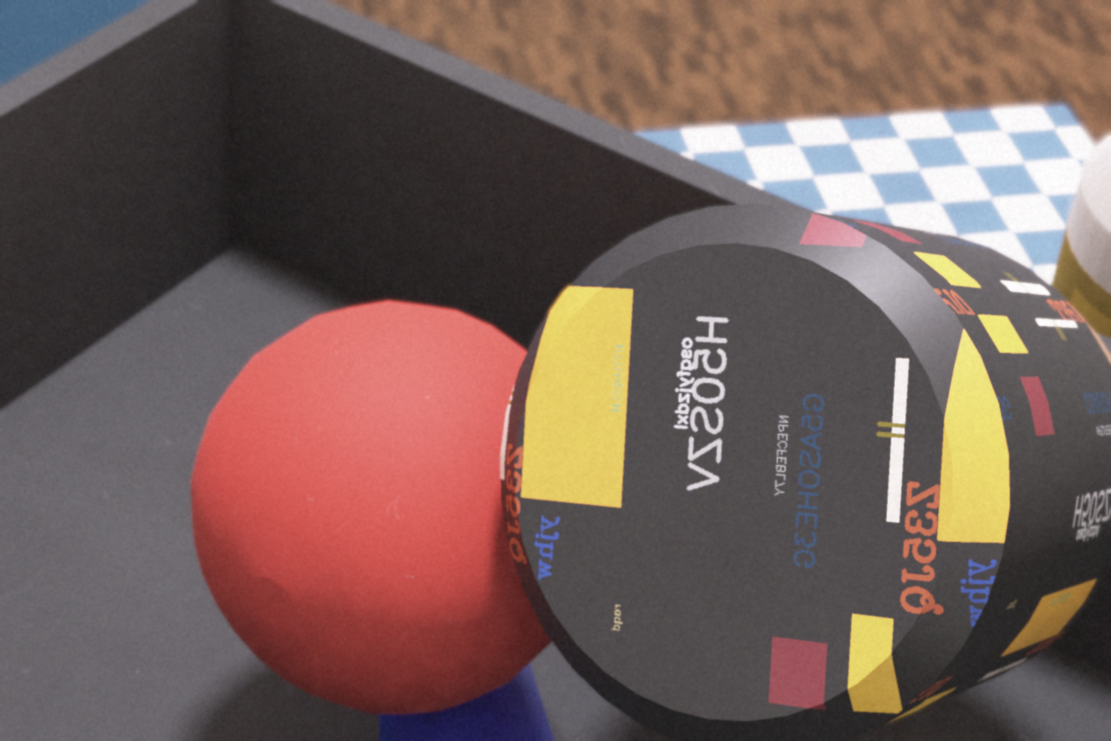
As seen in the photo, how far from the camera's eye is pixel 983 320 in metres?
0.31

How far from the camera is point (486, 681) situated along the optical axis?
0.36m

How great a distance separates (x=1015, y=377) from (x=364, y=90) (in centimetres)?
20.7

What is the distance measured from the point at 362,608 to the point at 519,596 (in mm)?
25

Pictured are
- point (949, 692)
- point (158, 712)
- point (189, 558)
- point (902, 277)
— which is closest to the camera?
point (902, 277)

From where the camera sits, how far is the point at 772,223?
31.0cm

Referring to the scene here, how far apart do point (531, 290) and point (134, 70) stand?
98 mm

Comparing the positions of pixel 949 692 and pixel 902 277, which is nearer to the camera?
pixel 902 277

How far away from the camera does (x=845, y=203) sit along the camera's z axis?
562 millimetres

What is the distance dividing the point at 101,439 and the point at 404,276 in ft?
0.26

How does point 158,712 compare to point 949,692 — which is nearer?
point 949,692

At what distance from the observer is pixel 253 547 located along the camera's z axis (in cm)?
34.8

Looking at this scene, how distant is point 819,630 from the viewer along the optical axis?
0.995 feet

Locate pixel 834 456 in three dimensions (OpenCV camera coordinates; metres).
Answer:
(0.039, 0.012, 0.302)

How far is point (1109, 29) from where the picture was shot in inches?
92.38

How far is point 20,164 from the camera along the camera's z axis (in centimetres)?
44.8

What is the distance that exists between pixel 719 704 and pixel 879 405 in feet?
0.16

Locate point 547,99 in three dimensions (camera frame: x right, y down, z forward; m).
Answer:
(-0.002, -0.057, 0.454)

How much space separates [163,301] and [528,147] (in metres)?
0.11

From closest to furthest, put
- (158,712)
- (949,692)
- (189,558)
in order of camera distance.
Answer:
(949,692) < (158,712) < (189,558)

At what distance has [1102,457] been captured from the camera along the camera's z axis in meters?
0.34

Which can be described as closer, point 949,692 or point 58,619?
point 949,692

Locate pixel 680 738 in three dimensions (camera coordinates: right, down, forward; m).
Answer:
(0.018, 0.054, 0.319)
